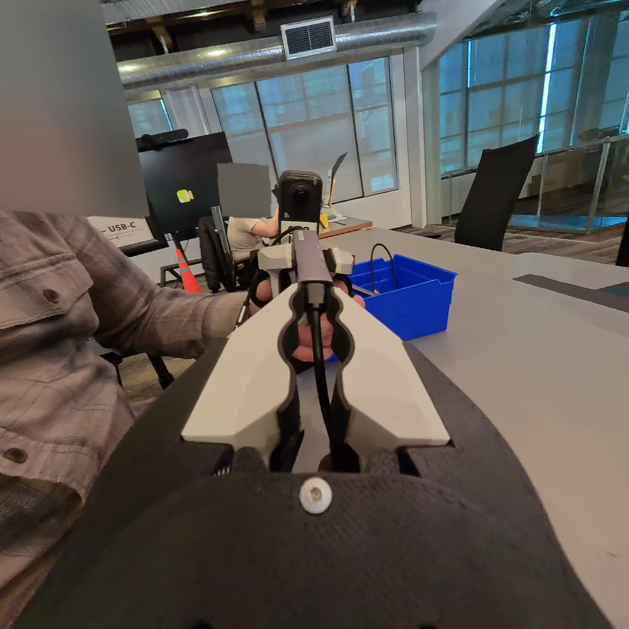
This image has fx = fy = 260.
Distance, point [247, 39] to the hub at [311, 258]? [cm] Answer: Around 536.9 centimeters.
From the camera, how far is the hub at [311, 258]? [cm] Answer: Around 16.3 centimeters.
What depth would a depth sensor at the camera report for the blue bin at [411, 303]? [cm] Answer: Around 41.7 centimeters.
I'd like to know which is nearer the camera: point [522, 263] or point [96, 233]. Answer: Point [96, 233].
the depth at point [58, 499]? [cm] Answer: Around 17.7 centimeters.
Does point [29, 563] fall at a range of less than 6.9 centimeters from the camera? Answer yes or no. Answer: No.
